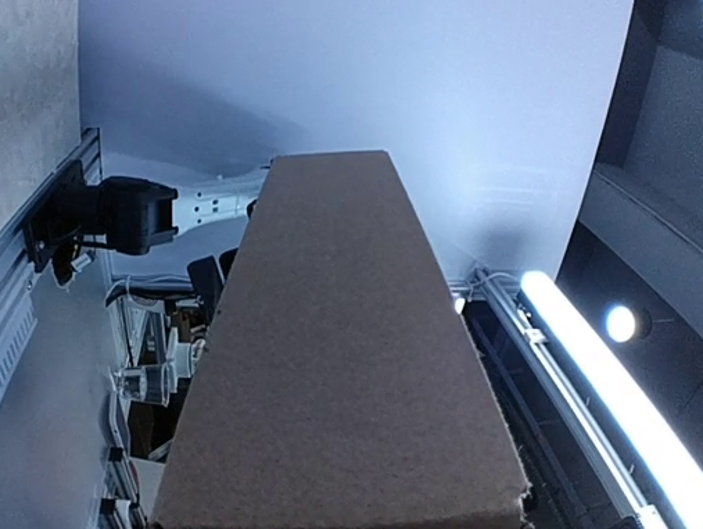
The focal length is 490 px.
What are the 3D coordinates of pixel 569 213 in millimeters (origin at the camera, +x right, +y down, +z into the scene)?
(459, -107, 963)

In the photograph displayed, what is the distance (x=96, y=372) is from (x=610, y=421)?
80.2cm

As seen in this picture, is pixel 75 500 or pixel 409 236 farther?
pixel 75 500

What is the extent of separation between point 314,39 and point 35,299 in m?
0.53

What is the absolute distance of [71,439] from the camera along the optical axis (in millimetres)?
573

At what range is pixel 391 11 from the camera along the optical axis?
0.68 metres

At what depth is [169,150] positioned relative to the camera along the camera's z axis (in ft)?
2.38

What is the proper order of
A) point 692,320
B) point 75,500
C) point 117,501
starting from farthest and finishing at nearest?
1. point 692,320
2. point 117,501
3. point 75,500

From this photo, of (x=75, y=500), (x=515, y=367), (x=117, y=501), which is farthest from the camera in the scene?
(x=515, y=367)

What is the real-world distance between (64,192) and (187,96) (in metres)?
0.26

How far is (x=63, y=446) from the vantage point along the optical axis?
535 mm

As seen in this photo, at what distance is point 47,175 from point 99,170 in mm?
216

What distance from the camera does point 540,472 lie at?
3199mm

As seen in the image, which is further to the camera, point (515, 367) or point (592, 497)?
point (515, 367)

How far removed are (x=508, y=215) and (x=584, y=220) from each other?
2.48m

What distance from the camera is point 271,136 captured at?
2.468 feet

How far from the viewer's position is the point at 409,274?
0.10 m

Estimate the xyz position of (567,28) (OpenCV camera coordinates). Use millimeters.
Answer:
(389, -418, 748)

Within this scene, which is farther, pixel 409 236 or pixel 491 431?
pixel 409 236

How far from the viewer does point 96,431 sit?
2.280 feet

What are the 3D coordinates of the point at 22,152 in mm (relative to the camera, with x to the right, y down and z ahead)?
(-346, -119, 428)

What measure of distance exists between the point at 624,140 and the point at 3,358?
3786 millimetres

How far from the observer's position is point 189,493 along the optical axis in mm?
55
